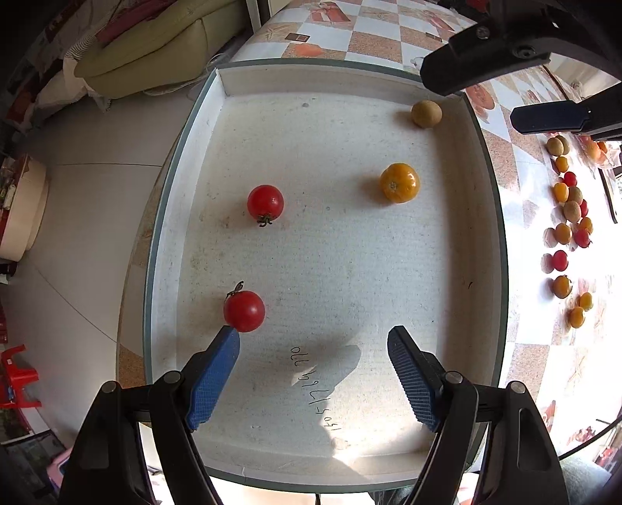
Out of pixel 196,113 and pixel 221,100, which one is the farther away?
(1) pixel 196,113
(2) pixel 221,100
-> (2) pixel 221,100
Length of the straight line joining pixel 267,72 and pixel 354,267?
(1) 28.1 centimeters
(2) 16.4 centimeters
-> (2) 16.4 centimeters
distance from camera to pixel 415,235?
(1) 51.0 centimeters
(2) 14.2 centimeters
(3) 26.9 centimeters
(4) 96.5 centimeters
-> (2) 14.2 centimeters
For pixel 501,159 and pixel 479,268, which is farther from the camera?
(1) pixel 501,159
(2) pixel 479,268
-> (1) pixel 501,159
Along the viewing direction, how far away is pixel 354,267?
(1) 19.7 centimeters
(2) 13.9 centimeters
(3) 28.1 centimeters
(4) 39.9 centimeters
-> (2) 13.9 centimeters
